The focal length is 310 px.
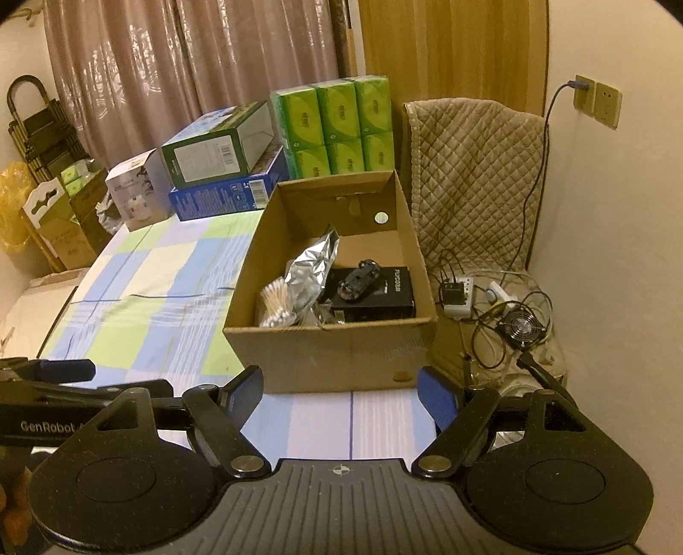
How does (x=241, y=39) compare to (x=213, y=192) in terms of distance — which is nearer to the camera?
(x=213, y=192)

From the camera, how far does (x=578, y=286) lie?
0.658 m

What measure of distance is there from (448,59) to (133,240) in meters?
0.954

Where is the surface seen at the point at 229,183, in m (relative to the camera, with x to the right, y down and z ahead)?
(-0.257, -0.264, 0.685)

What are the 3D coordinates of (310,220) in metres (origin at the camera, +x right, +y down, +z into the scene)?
(-0.054, -0.144, 0.593)

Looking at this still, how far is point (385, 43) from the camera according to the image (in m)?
0.590

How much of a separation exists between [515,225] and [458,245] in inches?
7.55

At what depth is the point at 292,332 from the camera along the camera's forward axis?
30.5cm

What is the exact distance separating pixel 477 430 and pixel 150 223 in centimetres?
94.3

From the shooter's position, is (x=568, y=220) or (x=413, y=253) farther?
(x=568, y=220)

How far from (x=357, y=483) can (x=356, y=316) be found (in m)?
0.380

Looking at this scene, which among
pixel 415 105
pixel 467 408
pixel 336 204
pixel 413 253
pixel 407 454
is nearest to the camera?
pixel 467 408

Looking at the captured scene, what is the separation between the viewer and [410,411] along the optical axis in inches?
14.15

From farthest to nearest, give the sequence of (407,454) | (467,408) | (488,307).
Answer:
(488,307) → (407,454) → (467,408)

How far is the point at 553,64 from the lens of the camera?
1.734ft

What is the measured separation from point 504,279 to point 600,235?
38.0 centimetres

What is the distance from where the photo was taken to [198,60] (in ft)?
3.882

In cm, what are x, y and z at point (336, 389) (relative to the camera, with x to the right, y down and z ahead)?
(-0.4, 11.5, 38.4)

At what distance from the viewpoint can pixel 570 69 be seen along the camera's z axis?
476 millimetres

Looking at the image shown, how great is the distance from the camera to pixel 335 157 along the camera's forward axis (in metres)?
0.676

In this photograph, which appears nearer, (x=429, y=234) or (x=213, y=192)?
(x=213, y=192)

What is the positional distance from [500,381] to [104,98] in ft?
7.584

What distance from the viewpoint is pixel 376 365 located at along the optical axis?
341mm
